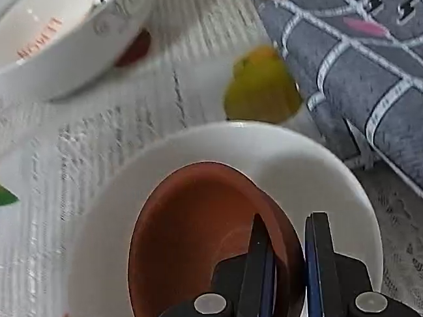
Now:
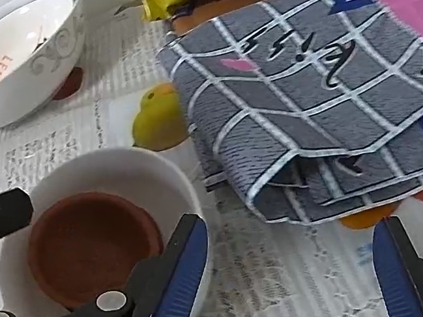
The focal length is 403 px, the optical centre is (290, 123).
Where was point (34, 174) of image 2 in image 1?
[96, 155]
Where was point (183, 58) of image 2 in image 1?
[300, 16]
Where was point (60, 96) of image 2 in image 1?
[123, 62]
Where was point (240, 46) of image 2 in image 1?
[362, 6]
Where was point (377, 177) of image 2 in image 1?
out of view
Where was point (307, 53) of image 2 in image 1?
out of view
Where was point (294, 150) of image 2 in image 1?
out of view
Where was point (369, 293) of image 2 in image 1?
out of view
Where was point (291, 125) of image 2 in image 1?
out of view
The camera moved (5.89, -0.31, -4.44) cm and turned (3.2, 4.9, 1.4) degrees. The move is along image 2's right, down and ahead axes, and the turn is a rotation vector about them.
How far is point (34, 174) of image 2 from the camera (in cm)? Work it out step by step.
In image 1: (96, 155)
Lens distortion: too large to triangulate
Depth ≈ 28.3 cm
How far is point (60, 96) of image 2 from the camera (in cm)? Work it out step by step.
In image 1: (123, 62)
Lens distortion: too large to triangulate
Depth ≈ 35.0 cm
